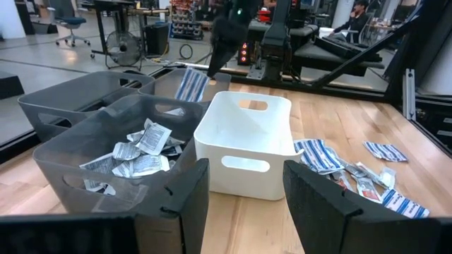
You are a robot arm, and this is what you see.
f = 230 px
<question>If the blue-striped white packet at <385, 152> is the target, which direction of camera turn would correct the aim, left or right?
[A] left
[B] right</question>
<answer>B</answer>
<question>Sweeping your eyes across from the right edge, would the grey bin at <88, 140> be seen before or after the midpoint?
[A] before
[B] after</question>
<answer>B</answer>
